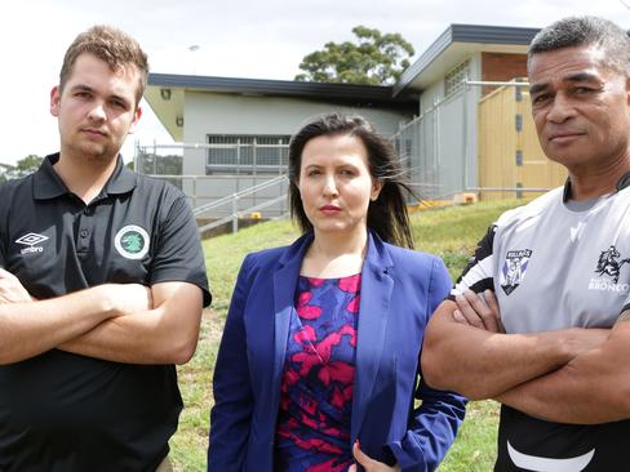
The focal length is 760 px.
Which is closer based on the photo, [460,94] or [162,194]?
[162,194]

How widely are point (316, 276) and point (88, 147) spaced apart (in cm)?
99

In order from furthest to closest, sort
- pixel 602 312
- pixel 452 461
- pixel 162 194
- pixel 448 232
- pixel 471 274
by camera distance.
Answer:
pixel 448 232 → pixel 452 461 → pixel 162 194 → pixel 471 274 → pixel 602 312

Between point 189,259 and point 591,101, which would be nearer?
point 591,101

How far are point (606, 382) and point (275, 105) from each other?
23342 millimetres

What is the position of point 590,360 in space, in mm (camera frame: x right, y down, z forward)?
(740, 334, 2009)

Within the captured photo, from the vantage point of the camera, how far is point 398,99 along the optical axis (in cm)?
2495

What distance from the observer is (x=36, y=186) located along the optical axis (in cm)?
292

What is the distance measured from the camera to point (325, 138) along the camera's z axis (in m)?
2.93

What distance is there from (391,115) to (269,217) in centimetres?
671

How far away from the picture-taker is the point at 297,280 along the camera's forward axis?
2.83 metres

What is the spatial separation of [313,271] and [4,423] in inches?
47.7

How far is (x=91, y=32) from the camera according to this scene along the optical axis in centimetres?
296

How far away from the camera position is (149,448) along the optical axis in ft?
9.18

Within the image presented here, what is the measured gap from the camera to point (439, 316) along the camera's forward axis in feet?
8.41

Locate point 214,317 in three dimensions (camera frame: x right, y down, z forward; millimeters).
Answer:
(-1035, 850, 7926)

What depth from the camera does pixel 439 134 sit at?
15507 mm

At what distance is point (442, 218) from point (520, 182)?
280cm

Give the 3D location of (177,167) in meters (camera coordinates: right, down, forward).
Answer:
(-3.99, -2.01, 22.27)

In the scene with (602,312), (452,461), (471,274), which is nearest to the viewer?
(602,312)

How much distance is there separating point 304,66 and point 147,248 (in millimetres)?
41796

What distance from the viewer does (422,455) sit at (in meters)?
2.56

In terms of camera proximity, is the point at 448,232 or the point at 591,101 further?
the point at 448,232
